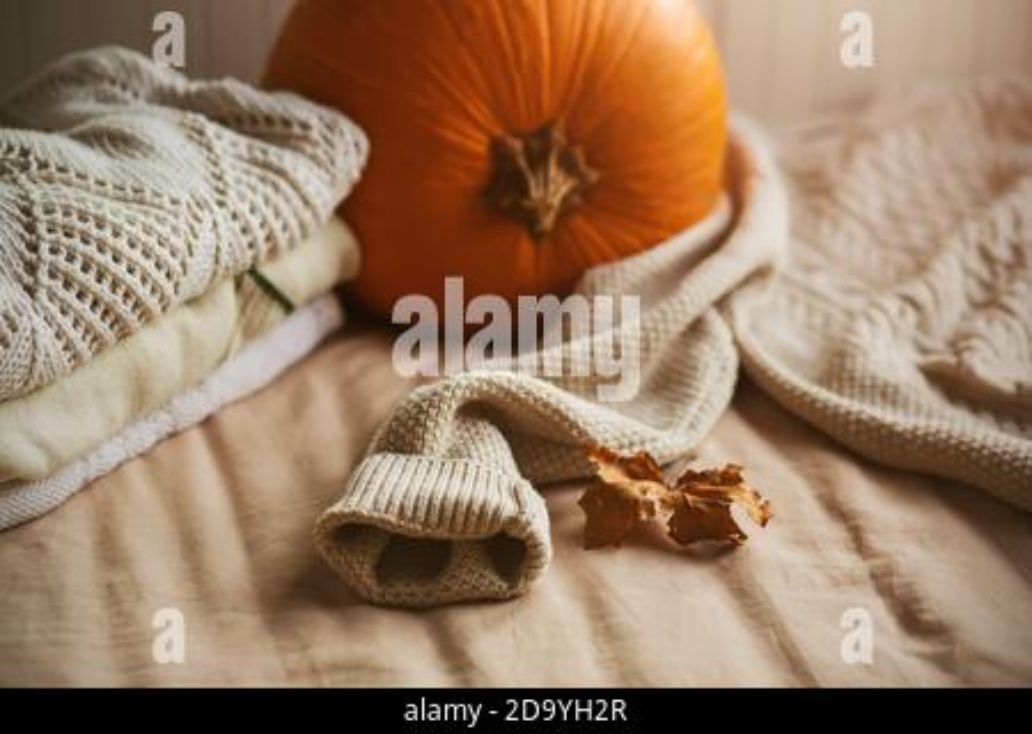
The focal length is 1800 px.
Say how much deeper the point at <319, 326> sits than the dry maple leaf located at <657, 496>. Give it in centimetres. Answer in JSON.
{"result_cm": 15.9}

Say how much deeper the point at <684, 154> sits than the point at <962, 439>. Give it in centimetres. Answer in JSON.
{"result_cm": 14.0}

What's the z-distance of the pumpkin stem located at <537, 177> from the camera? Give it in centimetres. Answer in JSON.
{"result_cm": 96.2}

